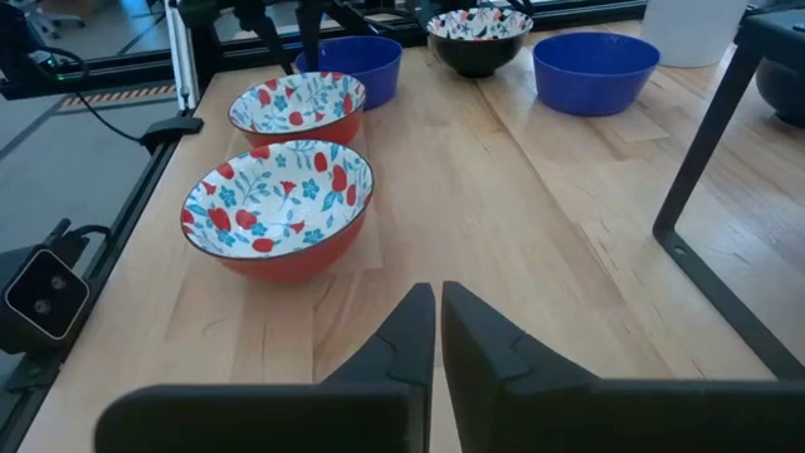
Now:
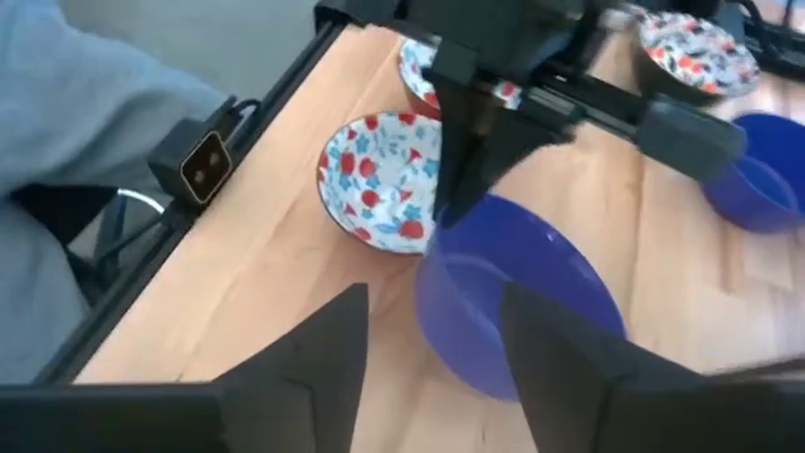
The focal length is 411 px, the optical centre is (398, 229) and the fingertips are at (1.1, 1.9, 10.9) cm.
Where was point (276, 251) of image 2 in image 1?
[178, 341]
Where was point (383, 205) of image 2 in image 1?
[279, 244]
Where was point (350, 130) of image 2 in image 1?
[206, 185]
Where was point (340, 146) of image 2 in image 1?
[202, 203]
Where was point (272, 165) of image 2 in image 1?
[142, 272]
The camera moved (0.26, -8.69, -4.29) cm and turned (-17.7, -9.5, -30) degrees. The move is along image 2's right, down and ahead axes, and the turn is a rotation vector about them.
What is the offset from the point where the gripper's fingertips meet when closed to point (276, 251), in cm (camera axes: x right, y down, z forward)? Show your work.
Same point in image 1: (178, 341)
Lens distortion: small
Corrected for the turn = (178, 341) rotated by (17.7, 9.5, 30) degrees = (264, 115)
Shift in y = 115 - 251 = -136 px
Pixels from centre = 115 - 229 = -114 px
Depth = (focal length * move down - pixels from centre * move ahead) / shift = (411 * (-8.69) - (-114) * (-4.29)) / (-136) = (-3571.59 - 489.06) / (-136) = -4060.65 / (-136) = 29.9 cm
Right of the camera = (x - centre x) * depth / focal length = (276 - 398) * 29.9 / 411 = -8.9 cm
Down from the camera = (y - centre y) * depth / focal length = (251 - 229) * 29.9 / 411 = 1.6 cm
Offset = (right, down, depth) - fingertips = (-8.9, 1.6, 29.9) - (1.1, 1.9, 10.9) = (-10.0, -0.3, 19.0) cm
Is that point where the fingertips would close? no
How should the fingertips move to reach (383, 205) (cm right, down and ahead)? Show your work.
Same point in image 1: (279, 244)
Lens distortion: small
Corrected for the turn = (279, 244) rotated by (17.7, 9.5, 30) degrees = (385, 75)
Shift in y = 75 - 205 = -130 px
Pixels from centre = 75 - 229 = -154 px
Depth = (focal length * move down - pixels from centre * move ahead) / shift = (411 * (-8.69) - (-154) * (-4.29)) / (-130) = (-3571.59 - 660.66) / (-130) = -4232.25 / (-130) = 32.6 cm
Right of the camera = (x - centre x) * depth / focal length = (383 - 398) * 32.6 / 411 = -1.2 cm
Down from the camera = (y - centre y) * depth / focal length = (205 - 229) * 32.6 / 411 = -1.9 cm
Offset = (right, down, depth) - fingertips = (-1.2, -1.9, 32.6) - (1.1, 1.9, 10.9) = (-2.3, -3.8, 21.7) cm
Is that point where the fingertips would close? no
